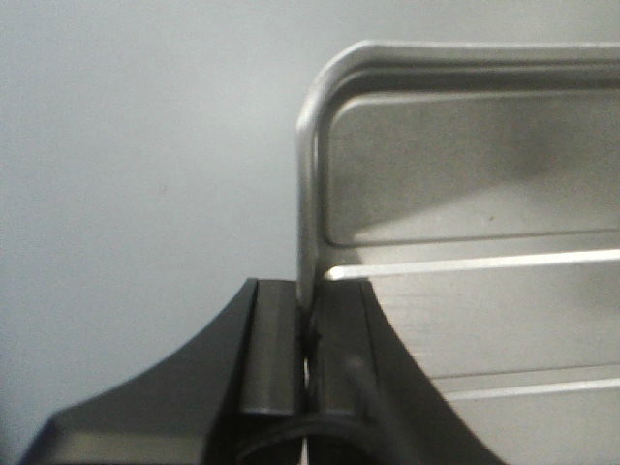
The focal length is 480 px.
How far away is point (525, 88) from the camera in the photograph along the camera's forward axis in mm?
132

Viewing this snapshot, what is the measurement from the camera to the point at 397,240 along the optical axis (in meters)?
0.139

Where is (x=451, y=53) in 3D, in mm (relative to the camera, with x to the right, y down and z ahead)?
(37, -38, 117)

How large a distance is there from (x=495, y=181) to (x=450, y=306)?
0.135 ft

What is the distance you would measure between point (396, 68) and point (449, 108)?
0.076 feet

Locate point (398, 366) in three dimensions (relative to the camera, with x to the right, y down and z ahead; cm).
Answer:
(1.7, 2.7, 8.2)

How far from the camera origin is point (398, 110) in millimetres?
128

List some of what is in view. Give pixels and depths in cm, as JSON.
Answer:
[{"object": "tray", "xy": [465, 194], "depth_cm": 13.9}]

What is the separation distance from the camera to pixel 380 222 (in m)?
0.136

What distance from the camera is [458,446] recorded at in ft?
0.206

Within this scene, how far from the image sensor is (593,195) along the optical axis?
144 mm

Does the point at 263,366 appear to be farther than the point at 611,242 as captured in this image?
No

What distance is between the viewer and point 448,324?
0.153 metres

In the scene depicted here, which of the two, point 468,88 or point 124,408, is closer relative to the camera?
point 124,408

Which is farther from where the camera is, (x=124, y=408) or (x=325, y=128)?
(x=325, y=128)

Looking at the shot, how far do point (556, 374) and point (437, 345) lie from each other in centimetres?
4.6

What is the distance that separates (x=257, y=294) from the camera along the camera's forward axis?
4.39 inches
